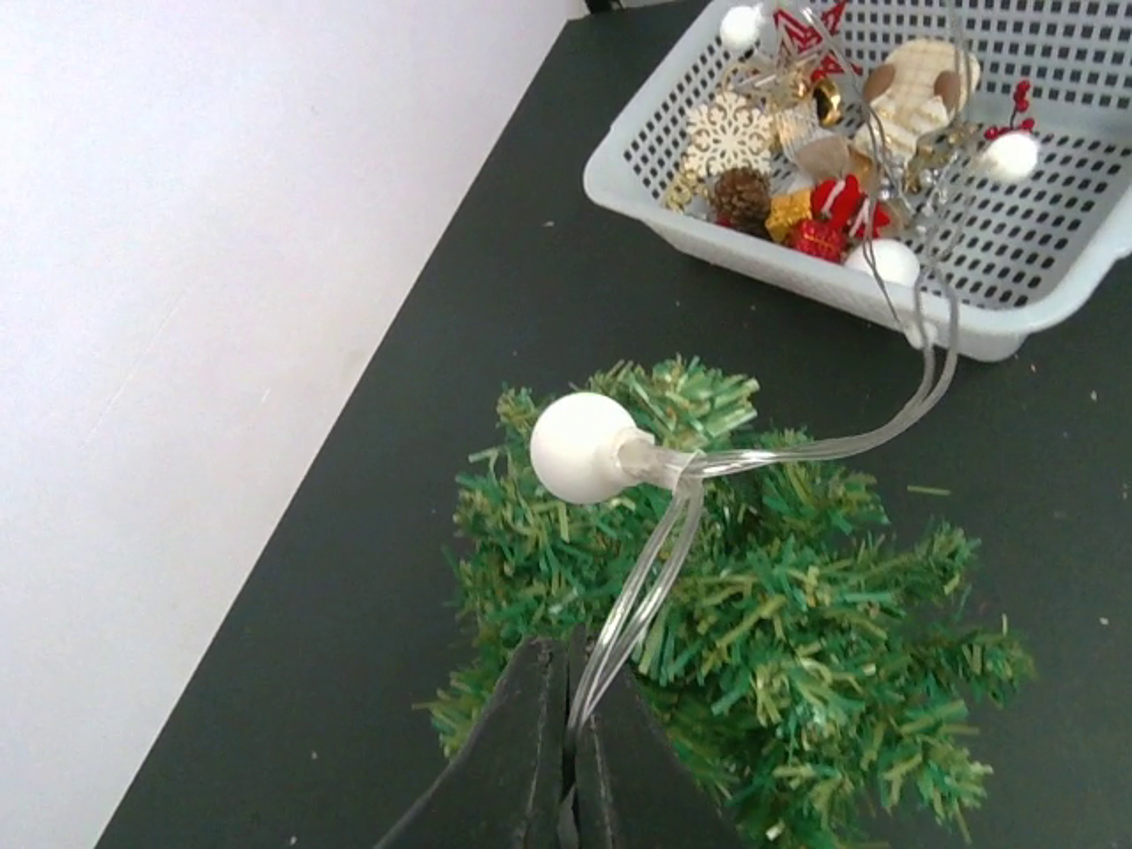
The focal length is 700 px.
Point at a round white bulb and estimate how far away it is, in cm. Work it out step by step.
Position in the image: (1012, 158)
Opposite edges: (994, 139), (1030, 176)
Size in pixels = sqrt((1030 - 994)^2 + (176 - 139)^2) = 52 px
Real size ≈ 3.5 cm
Distance from the camera = focal length * real size / size in pixels = 700 * 3.5 / 52 = 47.1 cm
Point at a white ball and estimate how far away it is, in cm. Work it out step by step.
Position in the image: (579, 434)
Opposite edges: (583, 393), (583, 503)
Size in pixels = 503 - 393 = 110 px
Real size ≈ 1.6 cm
Distance from the camera = focal length * real size / size in pixels = 700 * 1.6 / 110 = 10.2 cm
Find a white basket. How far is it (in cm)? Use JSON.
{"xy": [1044, 239], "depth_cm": 45.0}
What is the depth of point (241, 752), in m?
0.577
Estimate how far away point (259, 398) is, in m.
0.641
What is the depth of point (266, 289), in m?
0.623
